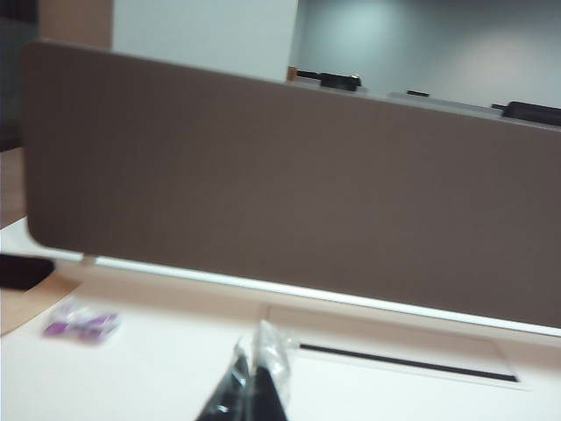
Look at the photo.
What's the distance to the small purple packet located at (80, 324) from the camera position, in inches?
about 20.7 inches

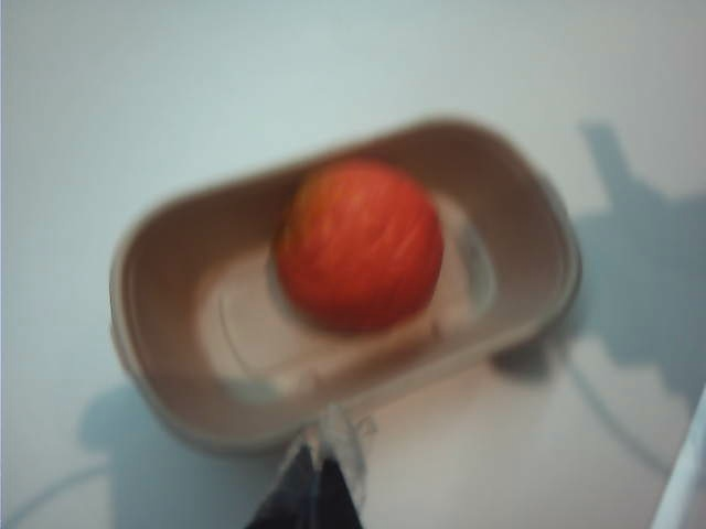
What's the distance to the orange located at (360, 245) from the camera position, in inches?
about 7.2 inches

